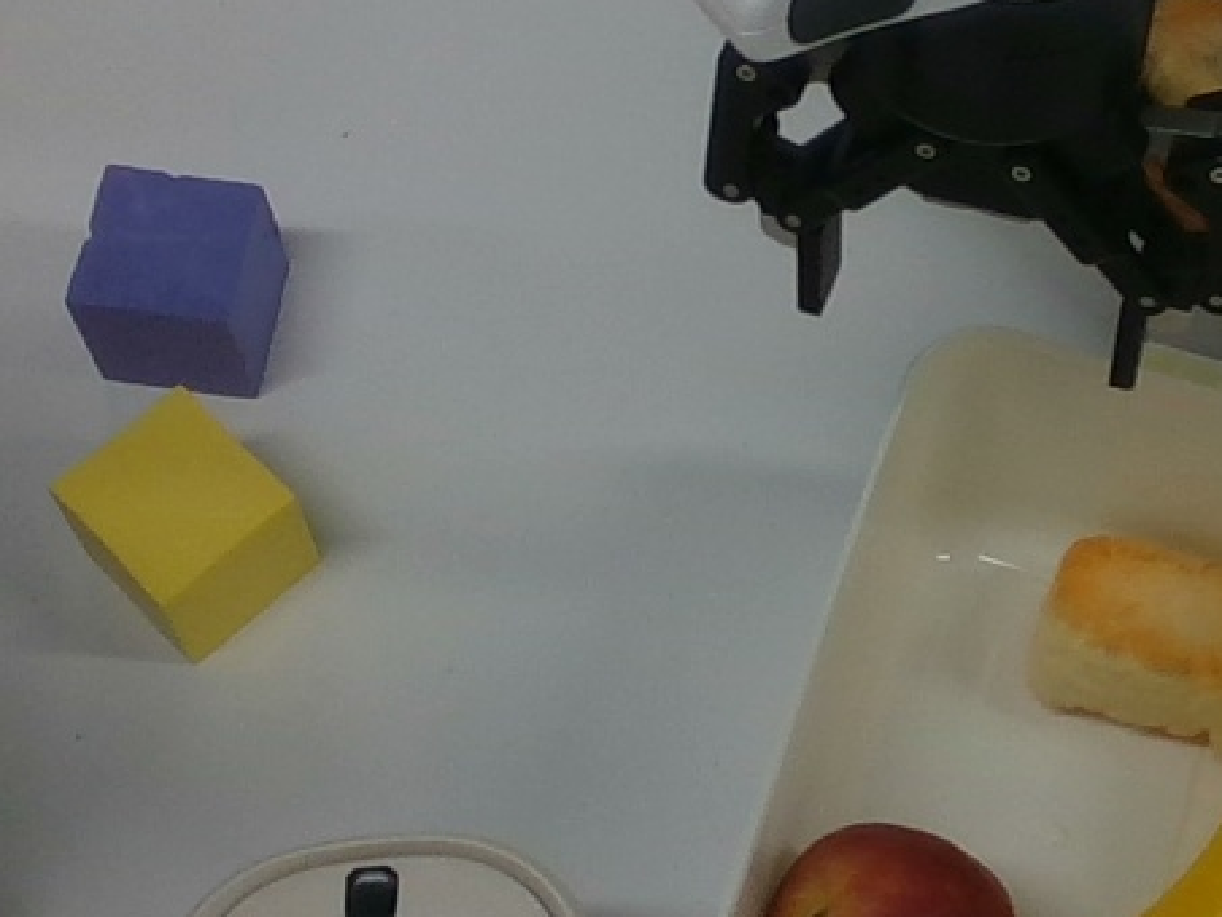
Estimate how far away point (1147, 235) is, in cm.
65.4
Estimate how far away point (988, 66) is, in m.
0.558
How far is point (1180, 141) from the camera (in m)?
0.604
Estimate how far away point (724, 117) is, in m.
0.638
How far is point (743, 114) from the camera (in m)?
0.634
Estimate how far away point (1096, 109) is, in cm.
58.0
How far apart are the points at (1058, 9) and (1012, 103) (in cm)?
2.8
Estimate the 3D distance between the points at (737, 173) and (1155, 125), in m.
0.118
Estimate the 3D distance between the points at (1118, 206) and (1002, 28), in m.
0.101
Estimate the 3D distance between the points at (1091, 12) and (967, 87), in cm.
3.5
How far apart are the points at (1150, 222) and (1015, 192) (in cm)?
5.3
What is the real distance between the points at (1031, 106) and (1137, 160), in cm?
5.0
